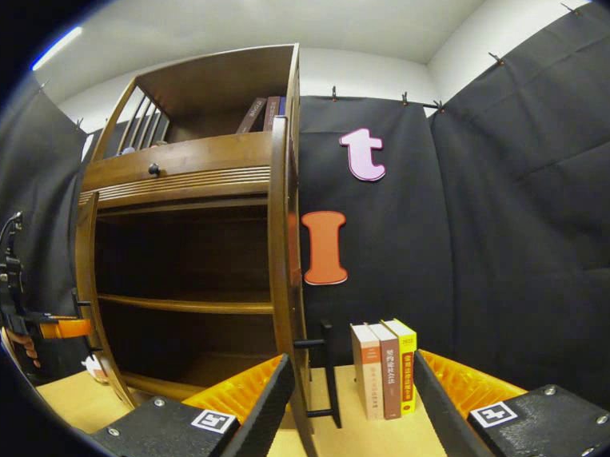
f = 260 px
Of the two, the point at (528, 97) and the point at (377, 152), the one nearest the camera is the point at (528, 97).
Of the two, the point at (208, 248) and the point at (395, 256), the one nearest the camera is the point at (208, 248).
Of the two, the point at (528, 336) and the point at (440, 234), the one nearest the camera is the point at (528, 336).
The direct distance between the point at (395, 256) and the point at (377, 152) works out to 55.2 cm.
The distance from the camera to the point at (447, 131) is 109.2 cm.
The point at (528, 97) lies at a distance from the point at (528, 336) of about 99.9 cm.
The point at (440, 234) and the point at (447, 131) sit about 63.0 cm from each other.
